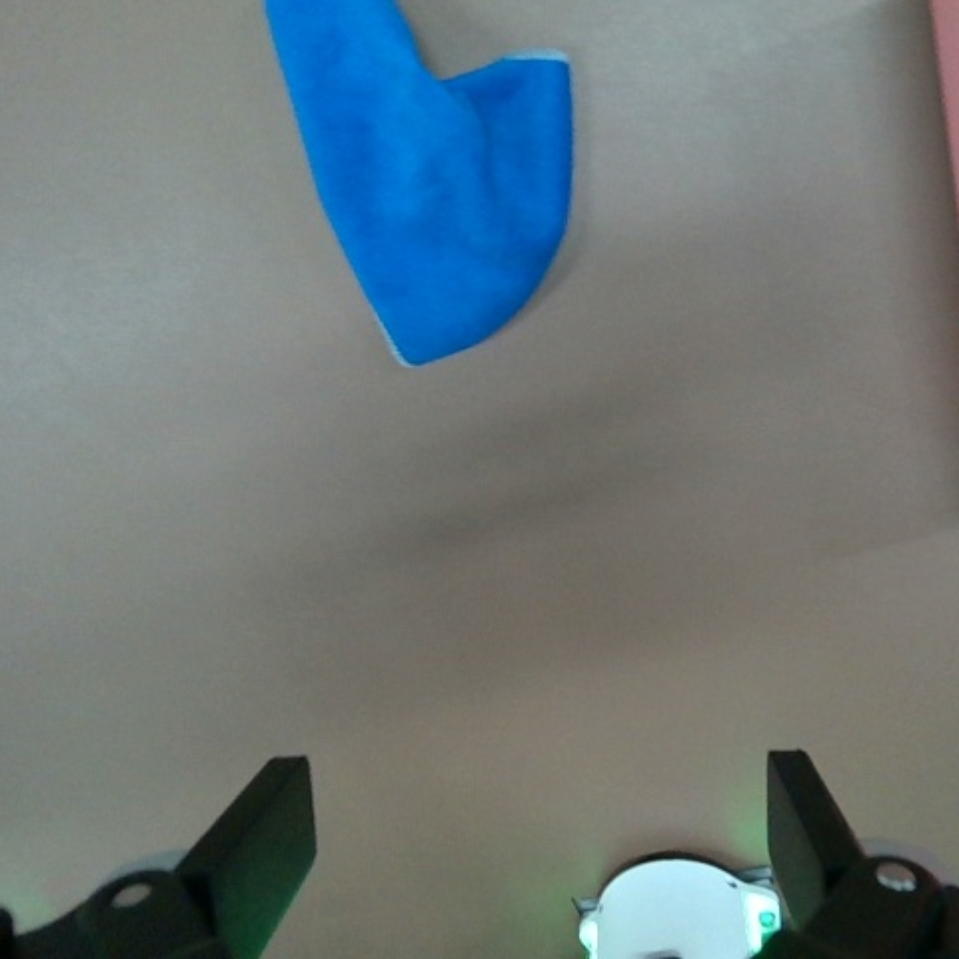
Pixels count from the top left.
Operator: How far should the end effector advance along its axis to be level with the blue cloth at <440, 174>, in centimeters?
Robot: 31.7
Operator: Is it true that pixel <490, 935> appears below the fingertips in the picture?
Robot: yes
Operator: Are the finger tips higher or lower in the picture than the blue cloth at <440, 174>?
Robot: lower
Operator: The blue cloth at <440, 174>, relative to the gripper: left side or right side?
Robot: left
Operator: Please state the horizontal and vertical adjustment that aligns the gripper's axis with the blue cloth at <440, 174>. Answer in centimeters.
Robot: left: 7.7, up: 20.6
